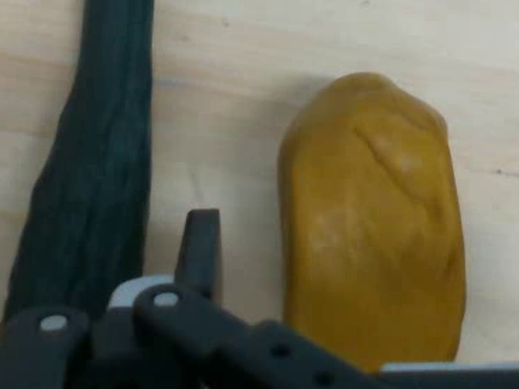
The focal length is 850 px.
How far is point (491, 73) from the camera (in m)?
0.281
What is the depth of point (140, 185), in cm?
23.8
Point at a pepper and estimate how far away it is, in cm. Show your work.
Location: (374, 220)
Edge pixels: (283, 226), (460, 218)
Span in pixels = √((460 - 283)² + (226 - 218)²) = 177 px
Real span ≈ 4.5 cm
Distance from the camera = focal length × real span / span in pixels = 850 × 4.5 / 177 = 21.6 cm
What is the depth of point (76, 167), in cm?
23.4
